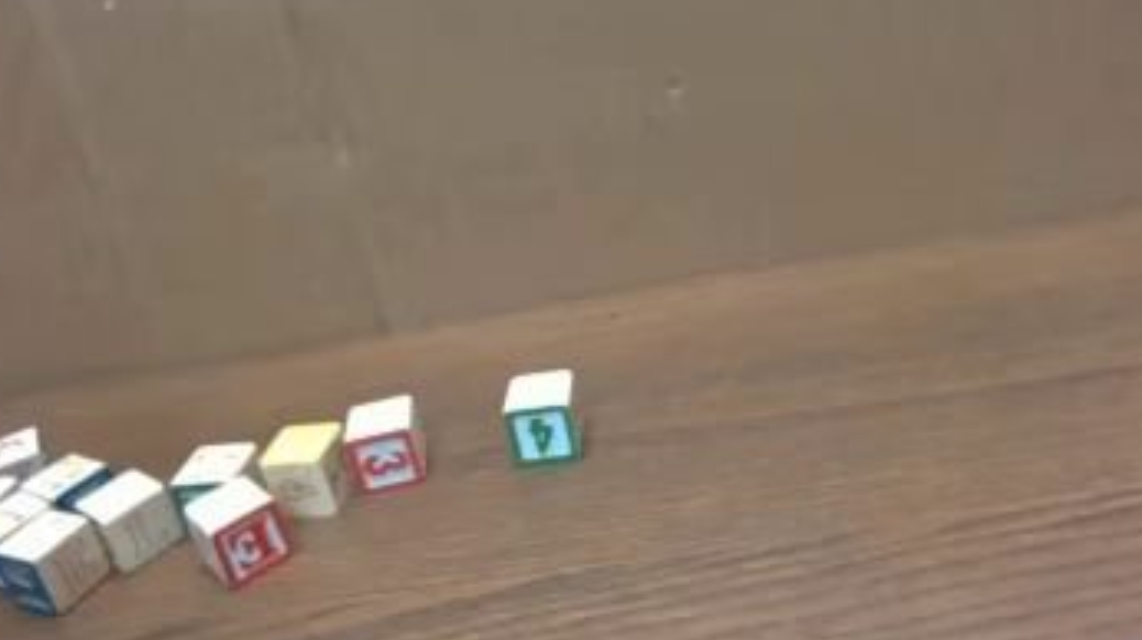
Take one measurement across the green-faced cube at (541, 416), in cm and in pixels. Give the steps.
Physical size ≈ 4.0 cm
Edge pixels: (536, 373), (547, 462)
Size in pixels = √((547 − 536)² + (462 − 373)²) = 90 px
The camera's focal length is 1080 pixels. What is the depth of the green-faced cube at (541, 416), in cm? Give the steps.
Depth = focal length × physical size ÷ size in pixels = 1080 × 4.0 ÷ 90 = 48.0 cm
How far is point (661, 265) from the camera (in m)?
0.633
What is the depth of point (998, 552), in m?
0.375
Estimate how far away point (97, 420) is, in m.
0.622
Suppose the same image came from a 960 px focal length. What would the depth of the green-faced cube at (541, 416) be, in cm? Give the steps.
Depth = focal length × physical size ÷ size in pixels = 960 × 4.0 ÷ 90 = 42.7 cm
